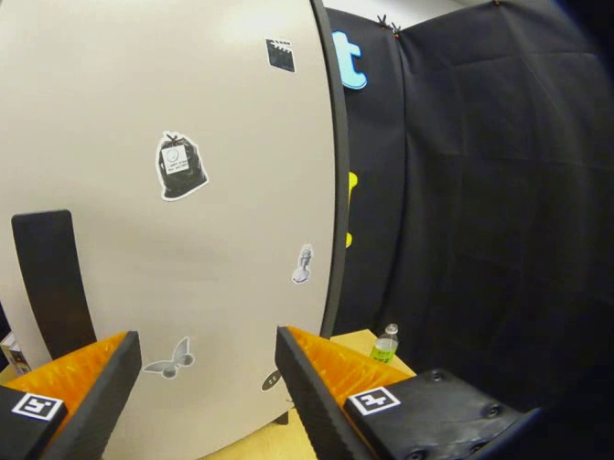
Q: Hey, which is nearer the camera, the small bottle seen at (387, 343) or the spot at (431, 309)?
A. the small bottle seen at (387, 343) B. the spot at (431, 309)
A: A.
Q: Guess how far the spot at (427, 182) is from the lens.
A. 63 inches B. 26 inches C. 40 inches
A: C.
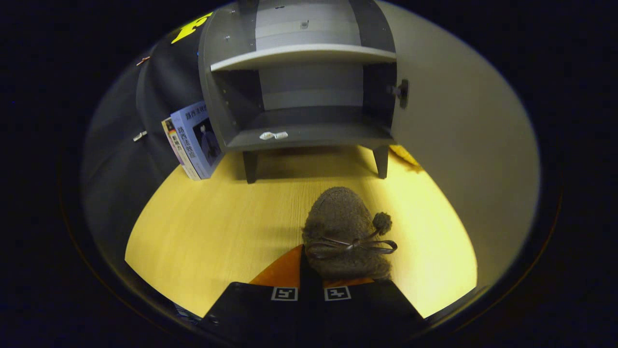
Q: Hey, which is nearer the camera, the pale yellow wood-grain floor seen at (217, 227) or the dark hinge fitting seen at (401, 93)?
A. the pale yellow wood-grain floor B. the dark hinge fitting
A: B.
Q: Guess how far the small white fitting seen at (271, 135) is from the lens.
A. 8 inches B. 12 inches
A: B.
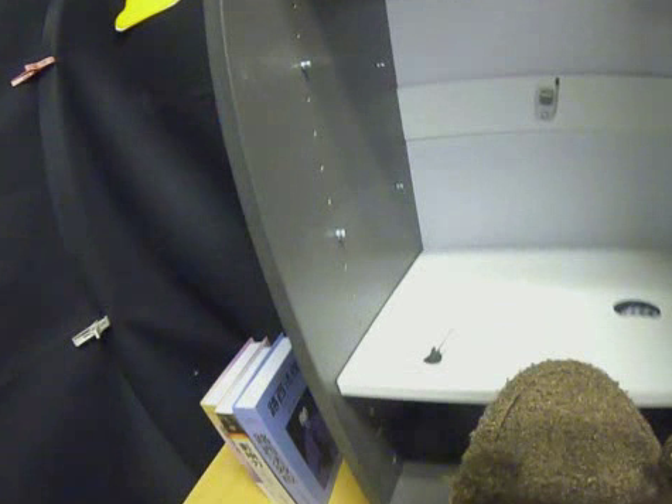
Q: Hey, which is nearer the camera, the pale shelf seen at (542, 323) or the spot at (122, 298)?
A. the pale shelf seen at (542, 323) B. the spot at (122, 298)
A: A.
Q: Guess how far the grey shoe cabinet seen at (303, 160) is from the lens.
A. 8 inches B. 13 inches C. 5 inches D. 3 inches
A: B.
